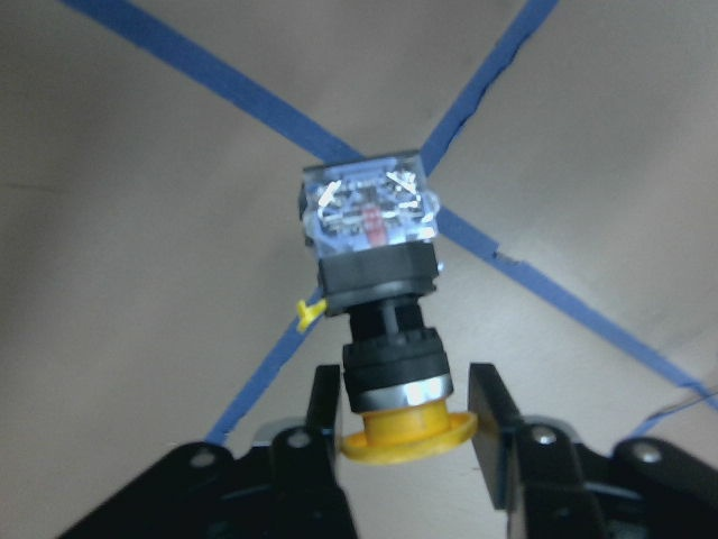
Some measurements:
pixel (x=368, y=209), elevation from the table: 0.057 metres
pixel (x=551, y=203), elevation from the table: 0.000 metres
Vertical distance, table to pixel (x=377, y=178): 0.051 metres
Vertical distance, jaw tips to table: 0.068 metres
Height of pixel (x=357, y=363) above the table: 0.080 metres
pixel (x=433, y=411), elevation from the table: 0.091 metres
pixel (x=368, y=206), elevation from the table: 0.057 metres
